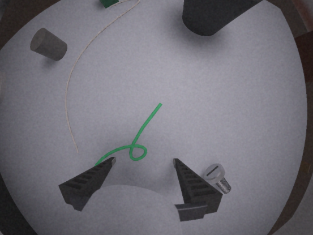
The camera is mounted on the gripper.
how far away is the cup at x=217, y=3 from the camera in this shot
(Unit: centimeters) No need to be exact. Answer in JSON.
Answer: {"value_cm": 7}
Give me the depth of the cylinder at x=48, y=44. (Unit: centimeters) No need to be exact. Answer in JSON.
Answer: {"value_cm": 10}
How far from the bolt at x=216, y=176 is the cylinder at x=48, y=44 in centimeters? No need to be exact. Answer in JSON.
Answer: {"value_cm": 29}
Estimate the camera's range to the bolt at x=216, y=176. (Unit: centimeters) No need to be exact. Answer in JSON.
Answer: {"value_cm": 14}
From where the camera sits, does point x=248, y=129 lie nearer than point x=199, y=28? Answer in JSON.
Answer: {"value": false}
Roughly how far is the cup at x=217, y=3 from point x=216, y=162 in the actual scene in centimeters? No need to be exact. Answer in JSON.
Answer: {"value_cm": 20}
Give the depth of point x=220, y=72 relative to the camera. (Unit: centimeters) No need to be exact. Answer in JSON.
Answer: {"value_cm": 16}
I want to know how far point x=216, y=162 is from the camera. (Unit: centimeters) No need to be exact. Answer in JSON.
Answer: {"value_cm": 17}
